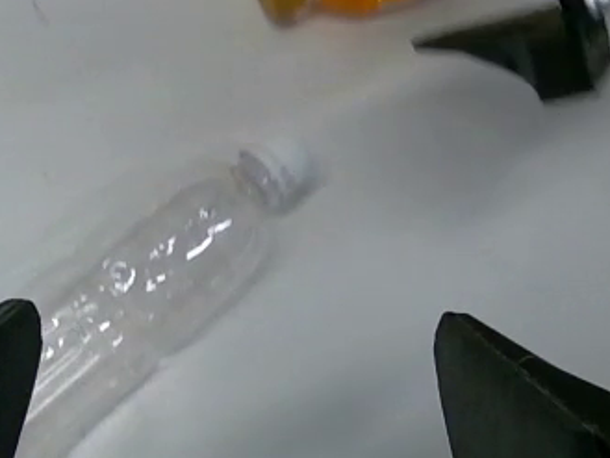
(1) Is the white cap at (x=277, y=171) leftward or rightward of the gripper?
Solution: Right
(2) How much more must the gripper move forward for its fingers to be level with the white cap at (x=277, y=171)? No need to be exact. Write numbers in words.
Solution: Seventeen centimetres
